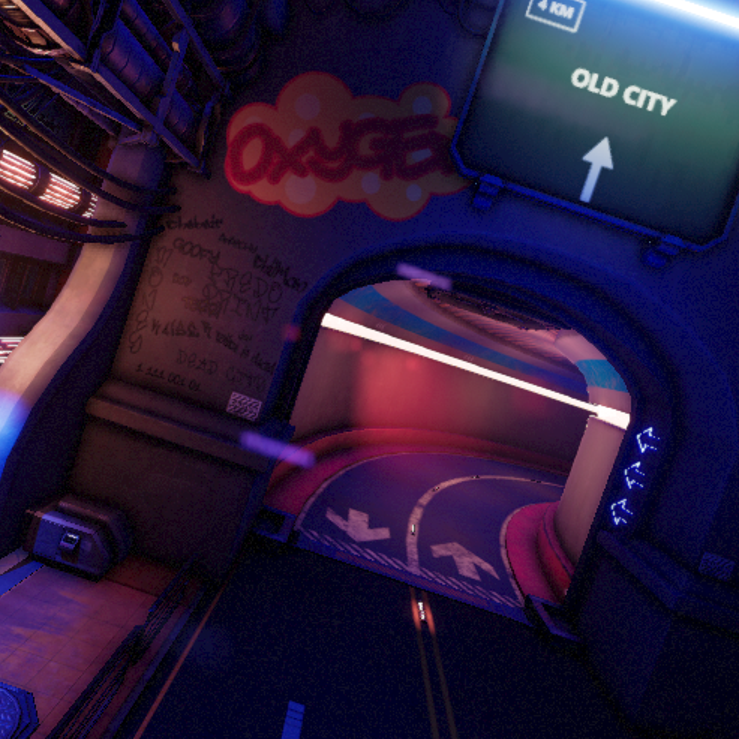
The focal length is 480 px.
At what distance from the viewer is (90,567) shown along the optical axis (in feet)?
39.1

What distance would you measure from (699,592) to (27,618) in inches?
668

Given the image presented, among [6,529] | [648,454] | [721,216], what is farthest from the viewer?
[648,454]

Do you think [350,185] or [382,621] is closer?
[350,185]

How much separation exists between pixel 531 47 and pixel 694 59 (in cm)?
430

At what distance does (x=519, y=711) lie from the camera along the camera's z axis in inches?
521

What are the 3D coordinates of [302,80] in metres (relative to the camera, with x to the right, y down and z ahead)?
(-1.91, -8.16, 13.12)

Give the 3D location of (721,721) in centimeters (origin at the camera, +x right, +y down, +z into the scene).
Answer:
(992, 990, 1415)

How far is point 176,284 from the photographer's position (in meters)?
13.6

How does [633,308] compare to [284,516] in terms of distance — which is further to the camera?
[284,516]

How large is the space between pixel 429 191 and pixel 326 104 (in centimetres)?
380

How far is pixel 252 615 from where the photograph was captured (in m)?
13.3

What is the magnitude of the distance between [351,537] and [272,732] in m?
10.3

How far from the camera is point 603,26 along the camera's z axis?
1241 cm

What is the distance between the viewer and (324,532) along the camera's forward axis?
1971 centimetres

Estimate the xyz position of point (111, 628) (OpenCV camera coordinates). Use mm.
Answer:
(-5767, 5757, 10847)

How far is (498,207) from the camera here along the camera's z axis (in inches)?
528

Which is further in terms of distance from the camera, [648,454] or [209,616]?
[648,454]

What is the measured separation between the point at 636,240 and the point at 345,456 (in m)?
22.1

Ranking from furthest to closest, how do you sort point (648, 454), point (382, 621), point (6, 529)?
point (648, 454) > point (382, 621) > point (6, 529)

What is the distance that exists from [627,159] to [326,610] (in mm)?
15291

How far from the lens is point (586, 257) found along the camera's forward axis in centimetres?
1352

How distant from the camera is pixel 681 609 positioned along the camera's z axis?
13.6m
